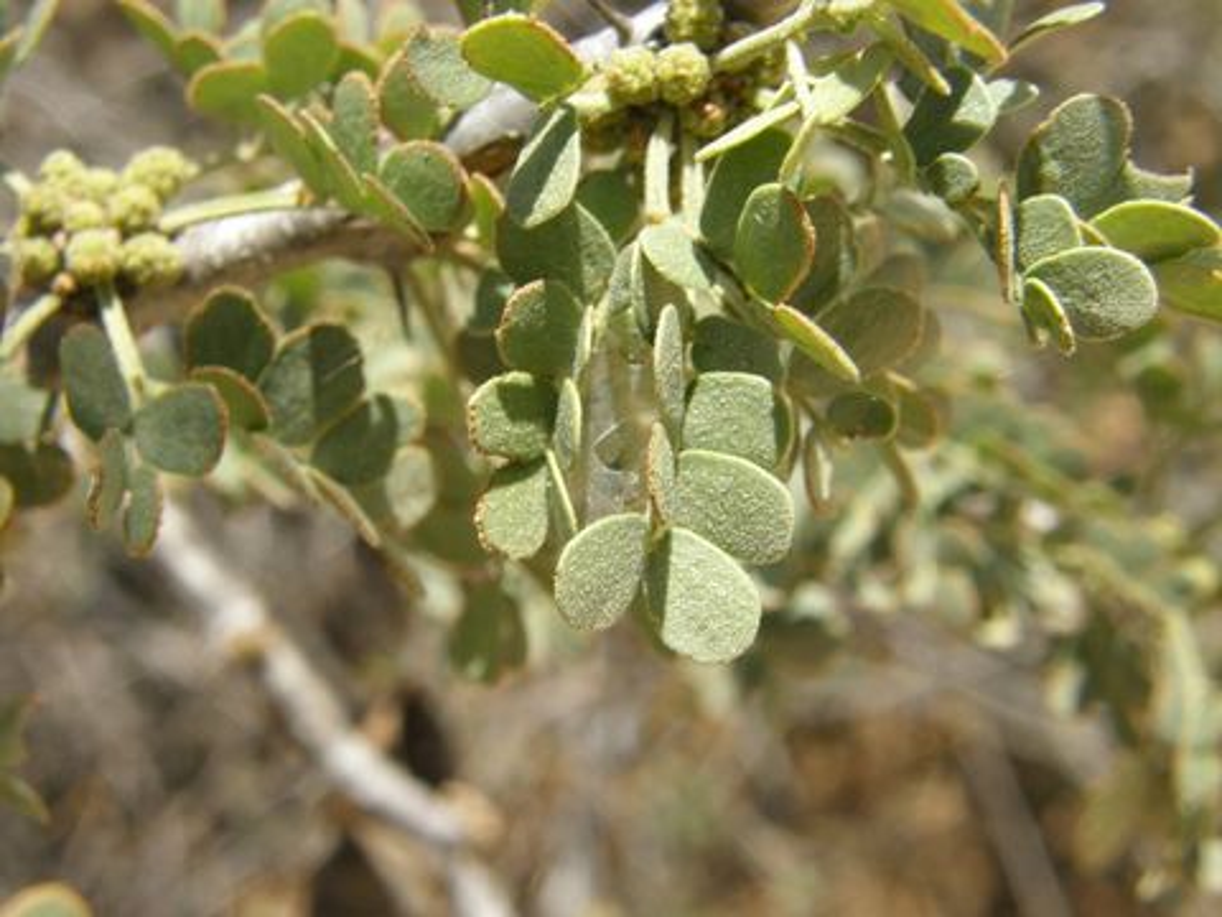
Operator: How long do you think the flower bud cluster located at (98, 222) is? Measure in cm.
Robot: 1.5 cm.
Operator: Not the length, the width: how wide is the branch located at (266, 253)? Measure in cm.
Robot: 0.5 cm.
